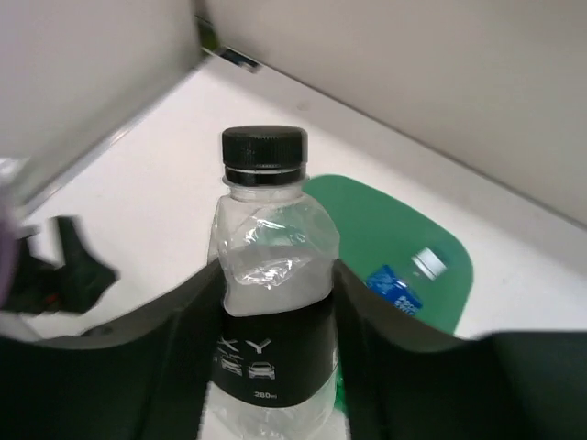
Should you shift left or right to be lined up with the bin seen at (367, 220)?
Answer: right
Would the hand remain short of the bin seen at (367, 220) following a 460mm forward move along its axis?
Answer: no
